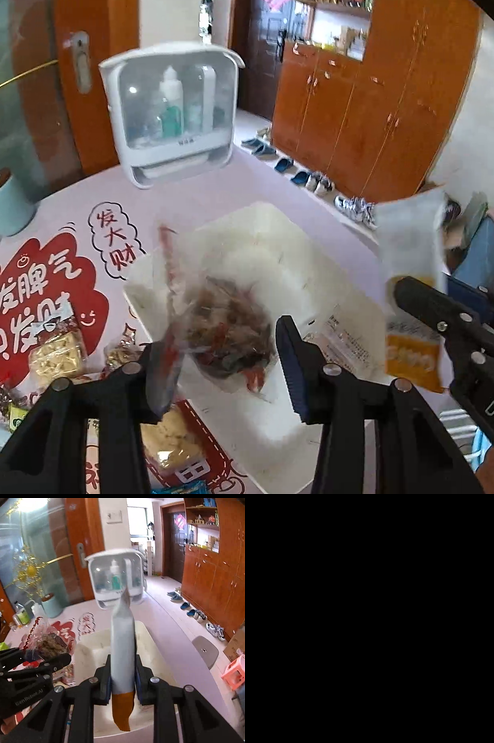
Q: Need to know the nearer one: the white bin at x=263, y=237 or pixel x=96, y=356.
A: Pixel x=96, y=356
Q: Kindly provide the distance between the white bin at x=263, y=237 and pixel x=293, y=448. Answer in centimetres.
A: 31.8 centimetres
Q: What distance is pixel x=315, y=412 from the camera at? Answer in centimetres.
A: 6.3 centimetres
